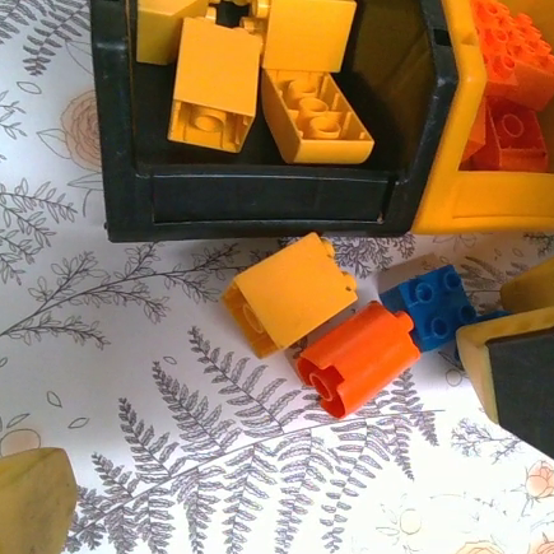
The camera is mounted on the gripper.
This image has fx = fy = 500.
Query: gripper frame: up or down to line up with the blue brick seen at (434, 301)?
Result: down
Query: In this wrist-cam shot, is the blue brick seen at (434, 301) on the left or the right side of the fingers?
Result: right
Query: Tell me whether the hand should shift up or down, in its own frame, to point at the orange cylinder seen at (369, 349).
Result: down
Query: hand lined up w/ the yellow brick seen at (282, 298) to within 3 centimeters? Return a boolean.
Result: true
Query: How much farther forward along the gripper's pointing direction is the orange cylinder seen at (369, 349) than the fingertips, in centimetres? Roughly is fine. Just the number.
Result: 9
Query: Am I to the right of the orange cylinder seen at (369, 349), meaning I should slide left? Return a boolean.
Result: false
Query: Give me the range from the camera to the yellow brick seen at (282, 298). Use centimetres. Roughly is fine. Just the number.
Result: 18
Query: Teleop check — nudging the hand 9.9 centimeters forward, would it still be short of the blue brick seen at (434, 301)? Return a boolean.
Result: true
